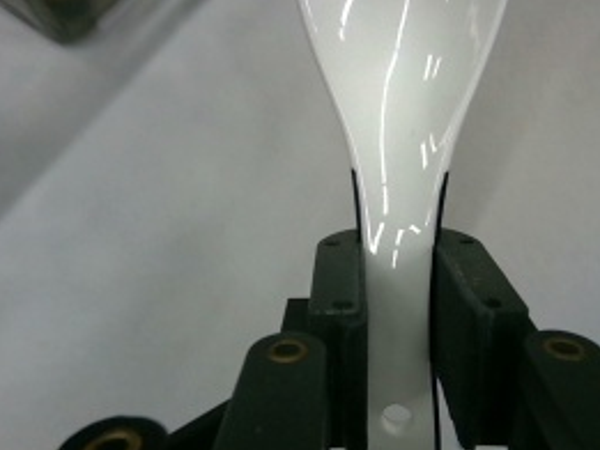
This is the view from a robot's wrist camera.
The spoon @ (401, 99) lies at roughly 8.4 centimeters from the camera.
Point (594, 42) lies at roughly 20.5 centimeters from the camera.
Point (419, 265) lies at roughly 8.7 centimeters from the camera.
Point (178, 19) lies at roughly 19.9 centimeters from the camera.
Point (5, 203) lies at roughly 17.5 centimeters from the camera.
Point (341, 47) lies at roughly 8.4 centimeters from the camera.
